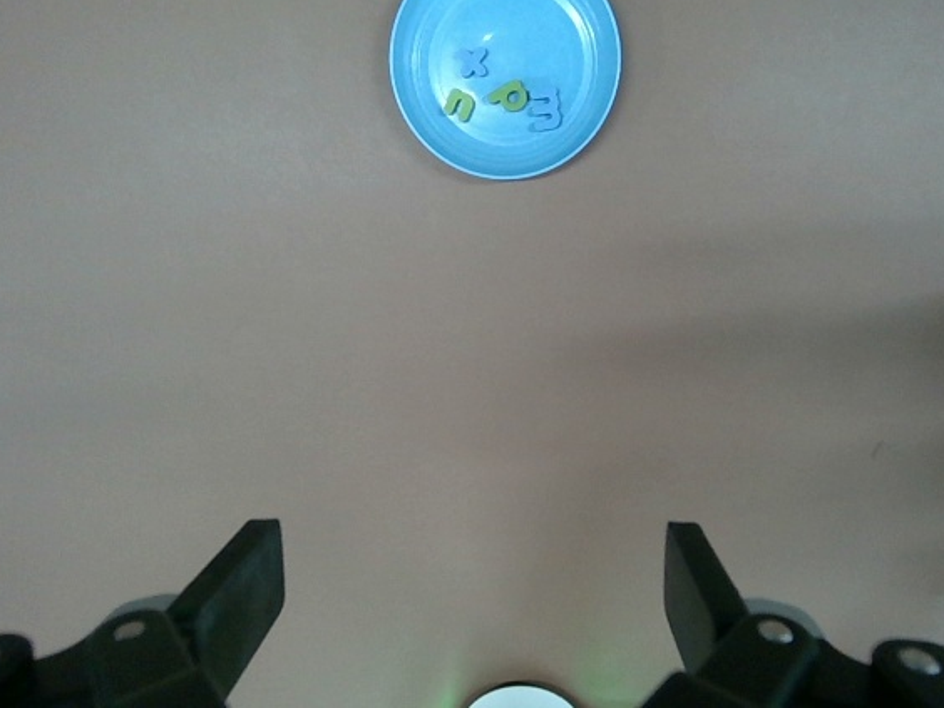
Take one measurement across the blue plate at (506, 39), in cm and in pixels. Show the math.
Actual span ≈ 19.8 cm
Edges: (390, 57), (620, 57)
Span in pixels = 620 − 390 = 230 px
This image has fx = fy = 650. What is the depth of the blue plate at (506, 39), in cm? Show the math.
Distance from the camera = focal length × actual span / span in pixels = 650 × 19.8 / 230 = 56.0 cm
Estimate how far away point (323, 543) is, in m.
0.67
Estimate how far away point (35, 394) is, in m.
0.64
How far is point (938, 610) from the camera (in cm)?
68.4
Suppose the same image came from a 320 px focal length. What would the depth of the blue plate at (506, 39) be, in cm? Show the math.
Distance from the camera = focal length × actual span / span in pixels = 320 × 19.8 / 230 = 27.5 cm
